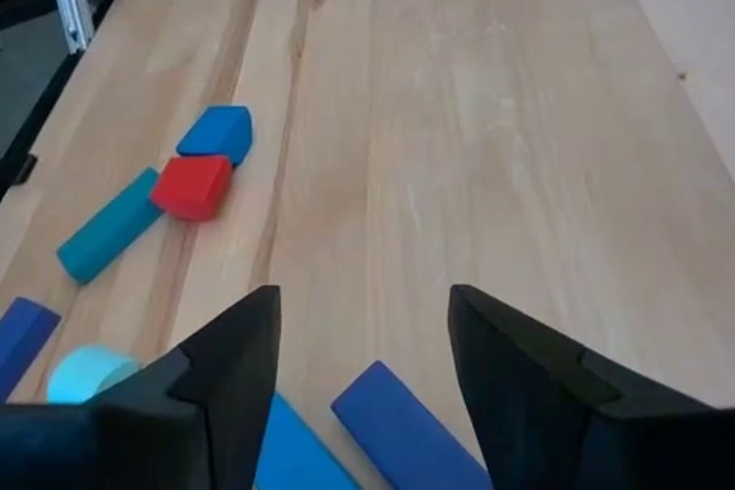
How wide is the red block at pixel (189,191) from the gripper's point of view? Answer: About 40 mm.
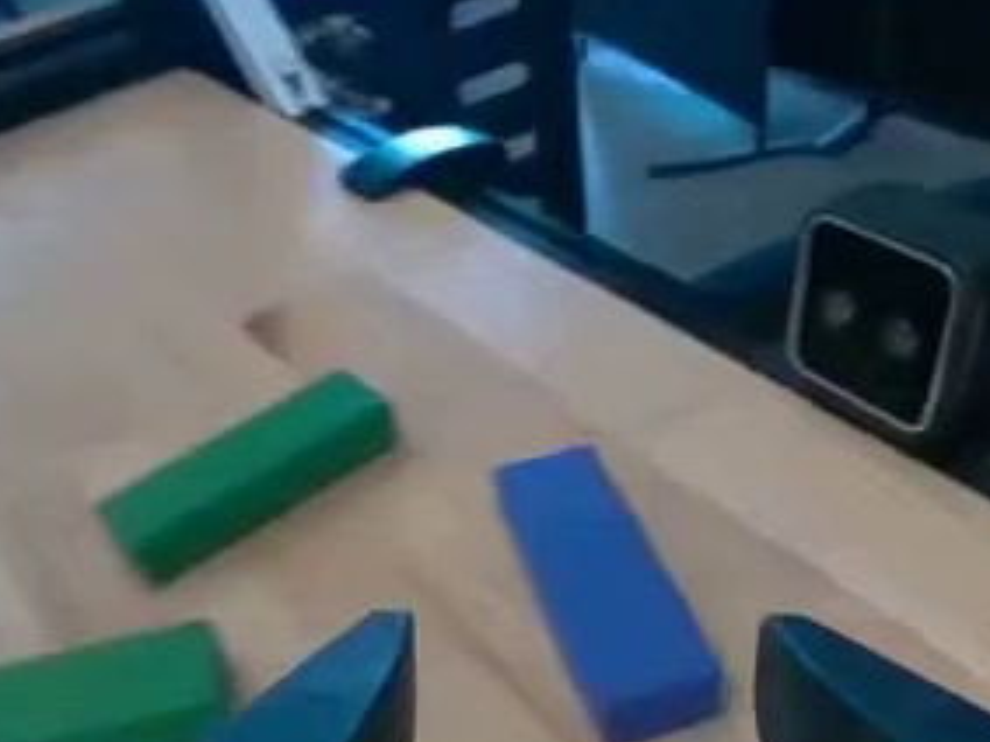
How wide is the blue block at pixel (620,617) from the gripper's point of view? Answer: About 26 mm.
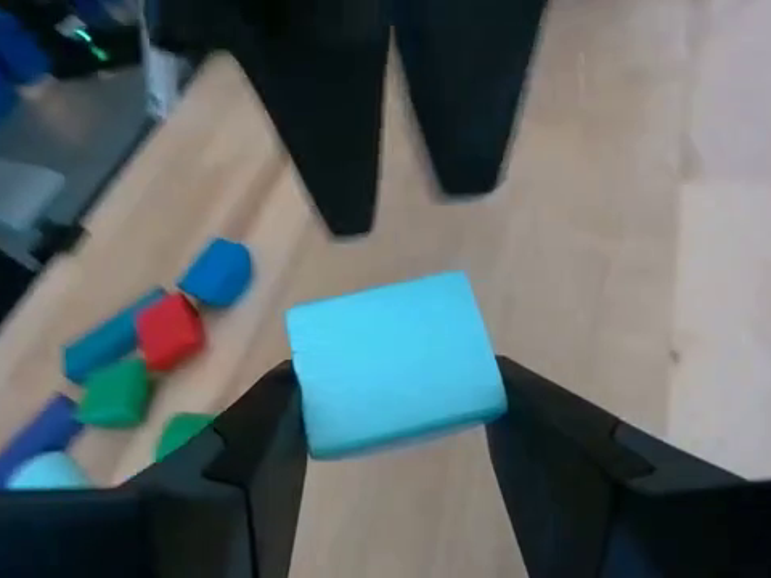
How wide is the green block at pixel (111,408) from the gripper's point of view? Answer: About 33 mm.
